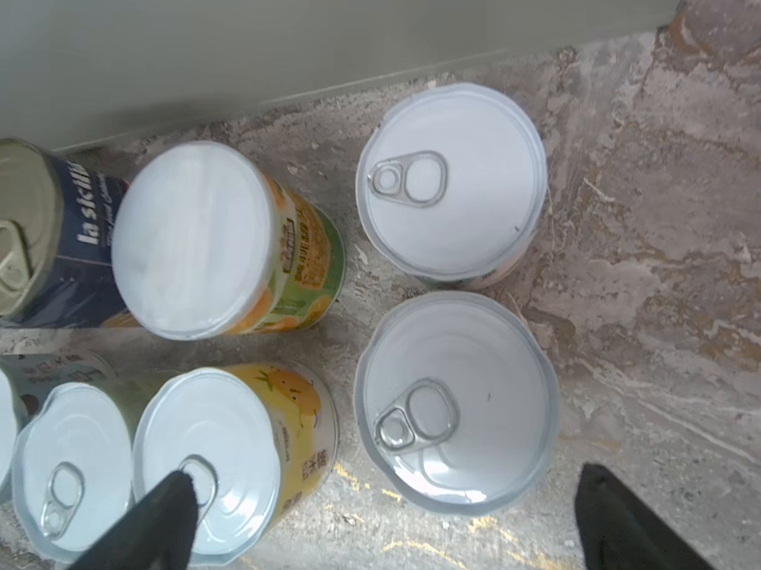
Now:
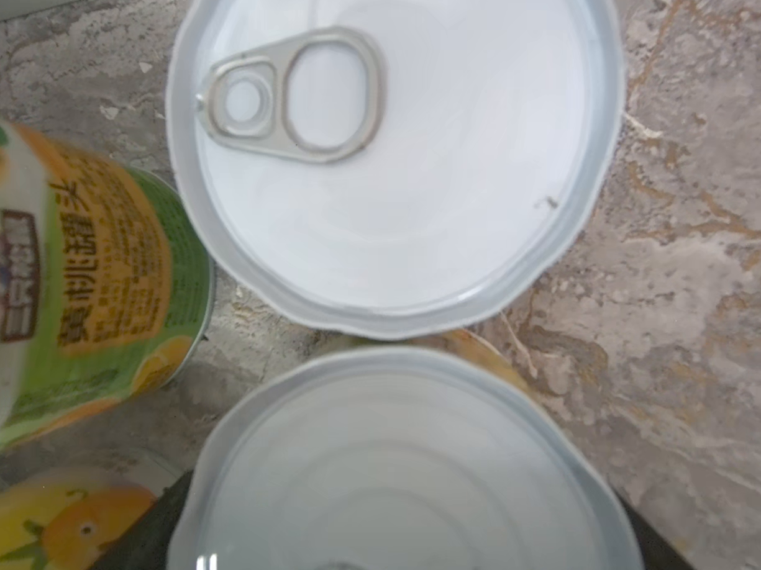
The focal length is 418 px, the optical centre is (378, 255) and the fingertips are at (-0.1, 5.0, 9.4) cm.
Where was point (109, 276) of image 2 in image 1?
[311, 253]
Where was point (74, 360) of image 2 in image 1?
[296, 289]
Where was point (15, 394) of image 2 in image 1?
[279, 297]
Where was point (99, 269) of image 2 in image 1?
[308, 249]
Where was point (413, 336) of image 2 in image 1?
[457, 286]
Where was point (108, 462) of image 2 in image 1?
[282, 362]
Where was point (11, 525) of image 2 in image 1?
[253, 370]
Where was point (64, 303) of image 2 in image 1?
[298, 261]
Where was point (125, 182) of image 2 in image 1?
[312, 209]
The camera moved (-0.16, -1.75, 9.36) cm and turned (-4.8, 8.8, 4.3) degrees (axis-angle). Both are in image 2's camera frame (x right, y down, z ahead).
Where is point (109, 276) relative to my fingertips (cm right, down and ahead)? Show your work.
Match in image 1: (311, 253)
Lens distortion: small
With the camera's turn undone = (311, 253) rotated by (4.8, -8.8, -4.3) degrees = (241, 225)
Shift in x = 241 − 109 = 132 px
Pixels from centre = 241 − 378 = -137 px
Depth = (focal length × move right − pixels from centre × move ahead) ÷ shift = (418 × (-0.16) − (-137) × 9.36) ÷ 132 = (-66.88 − (-1282.32)) ÷ 132 = 1215.44 ÷ 132 = 9.2 cm
Right of the camera = (x − centre x) × depth ÷ focal length = (109 − 378) × 9.2 ÷ 418 = -5.9 cm
Down from the camera = (y − centre y) × depth ÷ focal length = (276 − 255) × 9.2 ÷ 418 = 0.5 cm
Offset = (right, down, depth) − fingertips = (-5.9, 0.5, 9.2) − (-0.1, 5.0, 9.4) = (-5.8, -4.5, -0.2) cm
Between the fingers? no
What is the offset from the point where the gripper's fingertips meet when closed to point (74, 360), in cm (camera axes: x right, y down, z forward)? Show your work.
Match in image 1: (296, 289)
Lens distortion: small
With the camera's turn undone = (296, 289) rotated by (4.8, -8.8, -4.3) degrees = (229, 263)
Shift in x = 229 − 74 = 155 px
Pixels from centre = 229 − 378 = -149 px
Depth = (focal length × move right − pixels from centre × move ahead) ÷ shift = (418 × (-0.16) − (-149) × 9.36) ÷ 155 = (-66.88 − (-1394.64)) ÷ 155 = 1327.76 ÷ 155 = 8.6 cm
Right of the camera = (x − centre x) × depth ÷ focal length = (74 − 378) × 8.6 ÷ 418 = -6.3 cm
Down from the camera = (y − centre y) × depth ÷ focal length = (360 − 255) × 8.6 ÷ 418 = 2.2 cm
Offset = (right, down, depth) − fingertips = (-6.3, 2.2, 8.6) − (-0.1, 5.0, 9.4) = (-6.2, -2.8, -0.8) cm
Between the fingers? no
